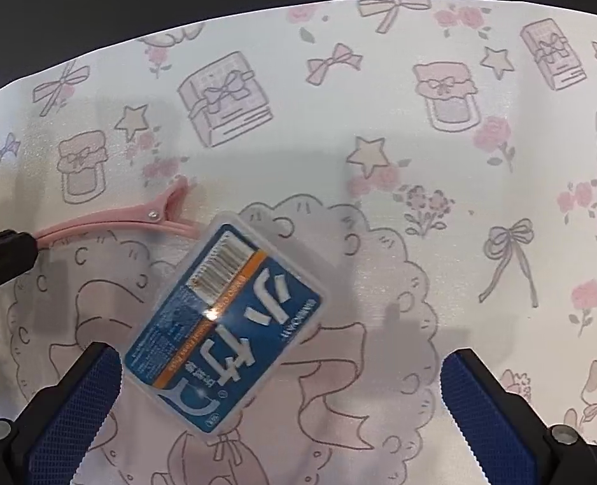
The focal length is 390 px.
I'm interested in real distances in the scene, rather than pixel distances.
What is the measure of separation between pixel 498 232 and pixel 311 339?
9.9cm

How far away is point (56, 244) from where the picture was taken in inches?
6.85

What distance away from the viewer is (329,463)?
0.17 metres

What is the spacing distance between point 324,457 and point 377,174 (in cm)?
13.5

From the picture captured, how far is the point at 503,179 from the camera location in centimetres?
16.8

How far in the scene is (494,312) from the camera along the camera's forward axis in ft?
0.55

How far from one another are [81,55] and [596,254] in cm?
30.0

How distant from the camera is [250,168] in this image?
172mm

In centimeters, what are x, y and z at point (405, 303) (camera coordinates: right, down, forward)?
(4.8, 2.7, 16.9)

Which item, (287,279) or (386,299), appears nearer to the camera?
(287,279)

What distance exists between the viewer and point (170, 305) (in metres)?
0.14

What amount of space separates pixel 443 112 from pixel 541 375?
141mm

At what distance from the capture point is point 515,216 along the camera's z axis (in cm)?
16.7

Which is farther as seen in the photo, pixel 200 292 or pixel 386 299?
pixel 386 299

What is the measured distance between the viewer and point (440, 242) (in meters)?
0.17

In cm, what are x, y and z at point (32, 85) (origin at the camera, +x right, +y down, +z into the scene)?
(-15.3, -9.1, 17.7)

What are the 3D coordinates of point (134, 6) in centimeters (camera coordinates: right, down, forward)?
(-8.9, -13.1, 17.5)

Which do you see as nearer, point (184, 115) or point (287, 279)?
point (287, 279)

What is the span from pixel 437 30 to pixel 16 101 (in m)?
0.24

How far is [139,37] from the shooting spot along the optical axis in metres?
0.17

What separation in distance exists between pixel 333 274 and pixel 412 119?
79 mm
